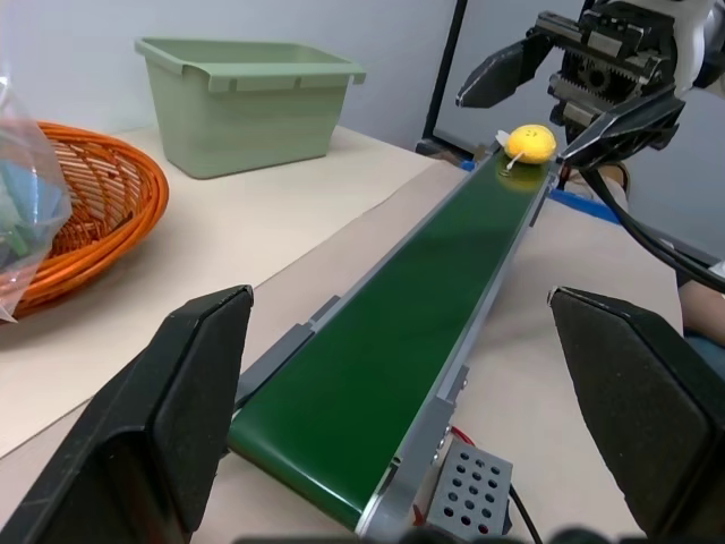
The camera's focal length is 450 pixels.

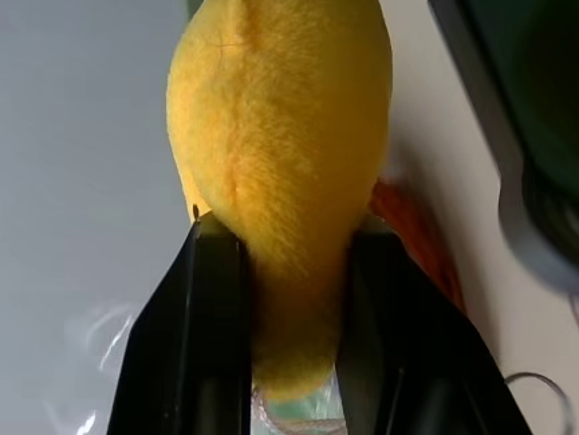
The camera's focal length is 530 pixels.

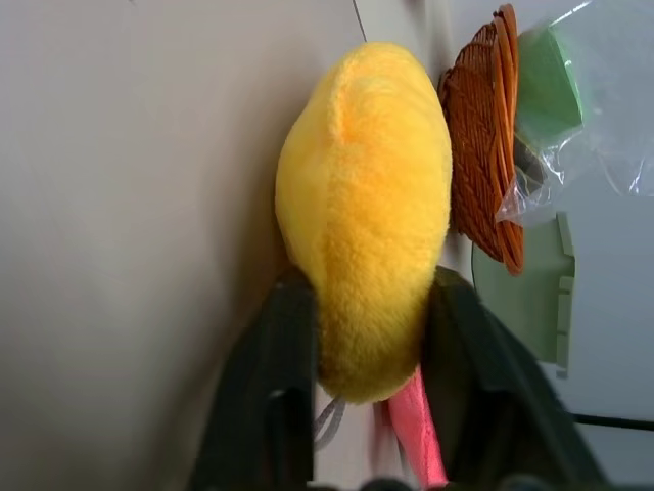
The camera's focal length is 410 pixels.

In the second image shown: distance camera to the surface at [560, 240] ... 11.8 cm.
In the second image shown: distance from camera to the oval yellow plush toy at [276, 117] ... 7.3 cm.
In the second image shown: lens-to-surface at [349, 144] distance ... 7.6 cm.
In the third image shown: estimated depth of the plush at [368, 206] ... 7.7 cm.
